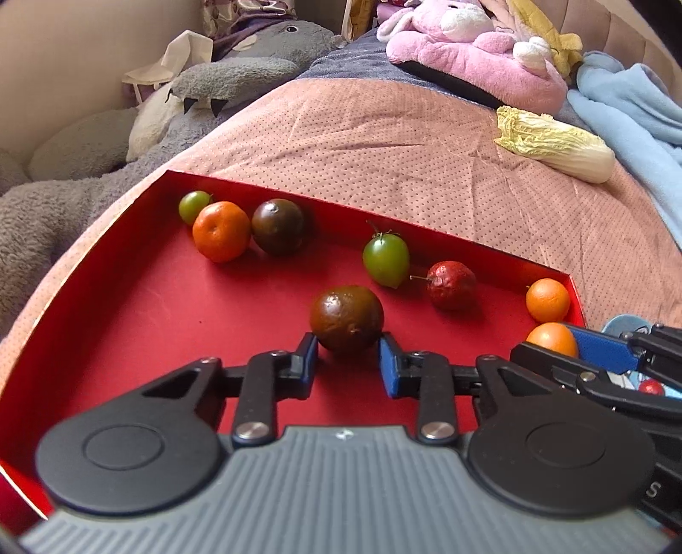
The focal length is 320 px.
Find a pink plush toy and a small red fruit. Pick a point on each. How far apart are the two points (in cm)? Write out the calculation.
Pink plush toy: pixel (455, 39), depth ≈ 46.4 cm
Small red fruit: pixel (451, 287), depth ≈ 19.1 cm
Gap in the image plane ≈ 45.9 cm
Depth gap = 46.4 − 19.1 = 27.3 cm
Distance = √(gap in the image plane² + depth gap²) = √(45.9² + 27.3²) = 53.4 cm
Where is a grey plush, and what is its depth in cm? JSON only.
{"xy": [91, 147], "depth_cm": 60.5}
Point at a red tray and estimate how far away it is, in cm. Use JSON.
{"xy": [145, 306], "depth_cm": 17.1}
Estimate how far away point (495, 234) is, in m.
0.271
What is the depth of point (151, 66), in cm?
83.7
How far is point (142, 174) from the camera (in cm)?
56.9
